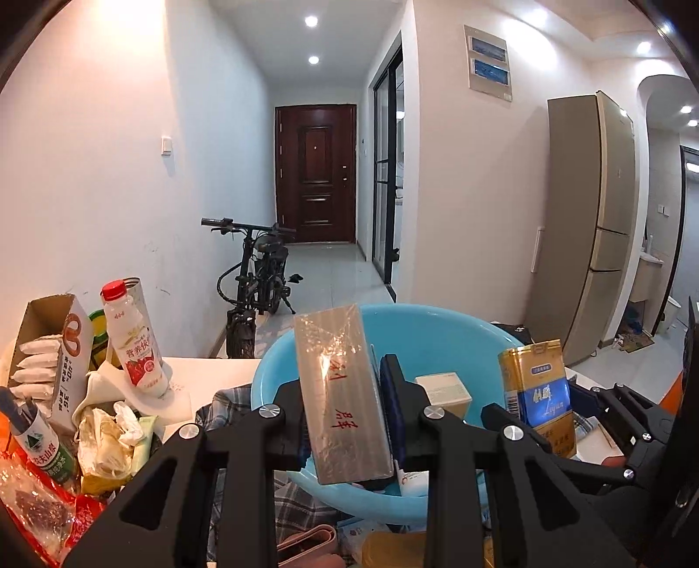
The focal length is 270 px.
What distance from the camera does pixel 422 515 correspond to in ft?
0.36

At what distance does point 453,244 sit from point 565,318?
0.88m

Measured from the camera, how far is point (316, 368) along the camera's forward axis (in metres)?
0.09

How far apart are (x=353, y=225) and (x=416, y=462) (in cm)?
396.1

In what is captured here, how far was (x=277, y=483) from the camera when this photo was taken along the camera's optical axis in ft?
0.75

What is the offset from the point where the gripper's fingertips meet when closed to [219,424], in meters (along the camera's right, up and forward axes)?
(-0.154, -0.126, 0.138)

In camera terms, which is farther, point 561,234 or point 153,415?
point 561,234

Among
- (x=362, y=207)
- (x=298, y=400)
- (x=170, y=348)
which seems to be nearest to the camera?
(x=298, y=400)

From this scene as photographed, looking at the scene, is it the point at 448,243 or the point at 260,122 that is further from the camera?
the point at 260,122

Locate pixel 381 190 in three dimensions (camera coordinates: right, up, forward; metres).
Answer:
(0.339, 1.018, 2.556)

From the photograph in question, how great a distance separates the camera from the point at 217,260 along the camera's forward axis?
1.64 metres

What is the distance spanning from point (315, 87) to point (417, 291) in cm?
332.6

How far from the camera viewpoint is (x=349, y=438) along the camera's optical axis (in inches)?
2.98

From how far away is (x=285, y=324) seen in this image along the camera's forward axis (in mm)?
1904

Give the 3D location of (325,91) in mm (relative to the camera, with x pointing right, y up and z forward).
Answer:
(-319, 2817, 3008)

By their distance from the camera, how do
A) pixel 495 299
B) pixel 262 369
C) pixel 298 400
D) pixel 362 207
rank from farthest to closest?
pixel 362 207, pixel 495 299, pixel 262 369, pixel 298 400

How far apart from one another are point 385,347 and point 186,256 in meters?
1.27

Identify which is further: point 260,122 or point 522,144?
point 260,122

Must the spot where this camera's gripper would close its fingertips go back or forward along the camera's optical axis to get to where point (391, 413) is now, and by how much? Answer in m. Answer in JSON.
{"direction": "back", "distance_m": 0.045}

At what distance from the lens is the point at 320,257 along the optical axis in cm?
345.8

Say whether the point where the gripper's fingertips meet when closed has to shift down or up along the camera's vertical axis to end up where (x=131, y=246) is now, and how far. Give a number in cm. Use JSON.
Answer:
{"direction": "up", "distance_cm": 20.6}

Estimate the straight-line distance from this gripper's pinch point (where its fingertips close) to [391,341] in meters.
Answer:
0.25

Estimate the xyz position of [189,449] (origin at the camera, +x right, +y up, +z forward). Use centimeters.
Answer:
(-4.5, -4.4, 5.6)

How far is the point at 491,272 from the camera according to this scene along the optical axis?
1521mm

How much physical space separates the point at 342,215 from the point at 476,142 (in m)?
2.75

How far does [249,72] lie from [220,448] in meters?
2.88

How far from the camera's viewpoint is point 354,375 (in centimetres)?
8.6
